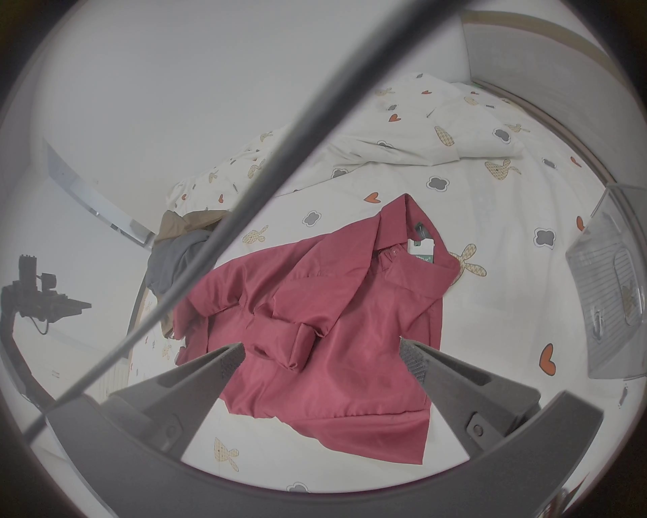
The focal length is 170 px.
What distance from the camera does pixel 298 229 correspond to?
40.3cm

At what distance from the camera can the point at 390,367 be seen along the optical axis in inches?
6.94

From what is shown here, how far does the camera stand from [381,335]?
0.21m

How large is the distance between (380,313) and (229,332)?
304 millimetres

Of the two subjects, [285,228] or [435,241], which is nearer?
[435,241]

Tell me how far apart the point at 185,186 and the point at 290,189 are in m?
0.91

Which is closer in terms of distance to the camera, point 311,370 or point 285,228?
point 311,370

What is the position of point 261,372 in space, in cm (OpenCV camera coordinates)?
(-10.5, 19.3, 25.7)

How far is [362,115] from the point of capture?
46.5cm

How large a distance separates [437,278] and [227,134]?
3.787 feet

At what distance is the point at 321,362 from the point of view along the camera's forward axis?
0.19m

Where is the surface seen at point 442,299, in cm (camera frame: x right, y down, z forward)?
(16.5, 5.6, 20.9)

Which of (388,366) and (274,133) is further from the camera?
(274,133)

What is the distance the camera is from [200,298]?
34.6 centimetres

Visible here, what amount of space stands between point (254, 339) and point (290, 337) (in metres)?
0.06

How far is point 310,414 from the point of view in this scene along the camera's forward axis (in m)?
0.15

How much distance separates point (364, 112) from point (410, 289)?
0.58 meters

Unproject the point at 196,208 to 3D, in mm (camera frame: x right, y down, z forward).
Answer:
(-682, -271, 796)

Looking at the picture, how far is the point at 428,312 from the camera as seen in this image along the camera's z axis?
0.20 metres

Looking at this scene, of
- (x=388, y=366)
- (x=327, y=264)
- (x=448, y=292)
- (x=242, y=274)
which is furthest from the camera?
(x=242, y=274)

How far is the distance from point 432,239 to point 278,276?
0.894 feet

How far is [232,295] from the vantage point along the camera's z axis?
33.5 cm

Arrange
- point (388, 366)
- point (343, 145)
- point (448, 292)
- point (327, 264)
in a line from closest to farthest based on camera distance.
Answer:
point (388, 366) → point (448, 292) → point (327, 264) → point (343, 145)
